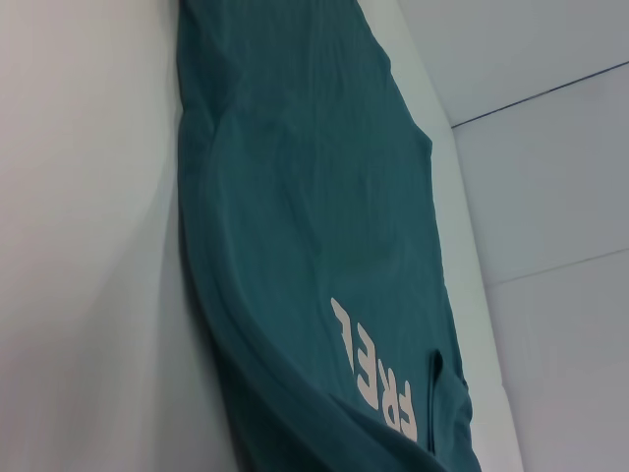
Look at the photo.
Measured from the camera, is the shirt at pixel (296, 197) farther than the spot at pixel (18, 299)?
1) No
2) Yes
2

Measured from the camera, is the spot at pixel (301, 220) farther than the spot at pixel (398, 37)?
1) No
2) Yes
1

Measured from the camera, is the spot at pixel (292, 281) farther than the spot at pixel (609, 209)?
1) No
2) Yes
1

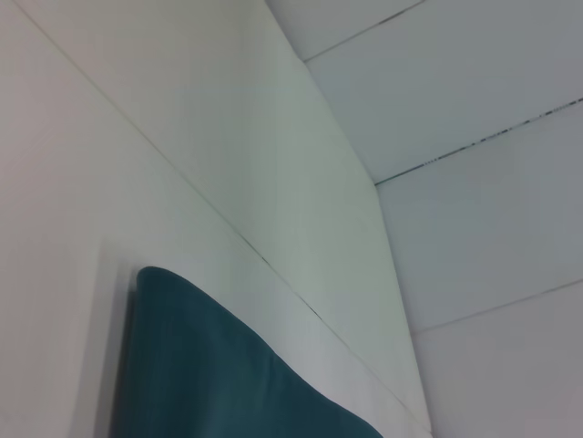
Measured from the camera, is the spot at pixel (237, 338) farther than the spot at pixel (566, 105)?
1) No
2) Yes
1

Measured from the camera, is the spot at pixel (377, 280) farther than the spot at pixel (579, 107)?
1) Yes
2) No
2

Measured from the camera, is the spot at pixel (52, 178) farther than the spot at pixel (570, 377)?
1) No
2) Yes
1

